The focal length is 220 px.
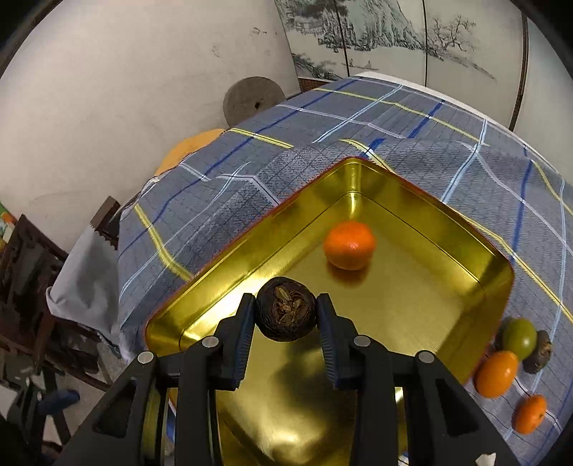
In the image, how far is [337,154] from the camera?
0.689 feet

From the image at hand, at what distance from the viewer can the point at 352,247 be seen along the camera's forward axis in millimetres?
151

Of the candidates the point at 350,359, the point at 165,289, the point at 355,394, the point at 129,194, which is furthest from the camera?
the point at 129,194

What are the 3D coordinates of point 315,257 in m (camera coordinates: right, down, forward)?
(0.027, 0.012, 0.189)

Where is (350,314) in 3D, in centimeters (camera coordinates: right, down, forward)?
(5.0, 5.4, 15.7)

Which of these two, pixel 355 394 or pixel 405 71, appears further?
pixel 405 71

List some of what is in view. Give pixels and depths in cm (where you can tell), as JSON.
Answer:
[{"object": "red tin", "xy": [465, 233], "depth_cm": 12.5}, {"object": "checked tablecloth", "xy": [358, 118], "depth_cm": 29.4}, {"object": "green fruit", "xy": [519, 338]}, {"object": "dark brown wrinkled fruit", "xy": [285, 308], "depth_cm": 10.4}]

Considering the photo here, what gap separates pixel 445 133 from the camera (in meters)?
0.240

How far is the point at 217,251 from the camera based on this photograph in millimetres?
196

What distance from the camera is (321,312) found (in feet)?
0.318

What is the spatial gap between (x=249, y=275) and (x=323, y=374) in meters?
0.103

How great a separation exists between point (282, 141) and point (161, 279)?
245mm

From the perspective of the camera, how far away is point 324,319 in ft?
0.302

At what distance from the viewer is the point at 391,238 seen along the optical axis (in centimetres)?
17.9

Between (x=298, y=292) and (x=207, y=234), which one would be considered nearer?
(x=298, y=292)

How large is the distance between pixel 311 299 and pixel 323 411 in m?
0.094

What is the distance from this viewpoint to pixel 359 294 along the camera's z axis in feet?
0.534

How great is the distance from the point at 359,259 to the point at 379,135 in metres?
0.207
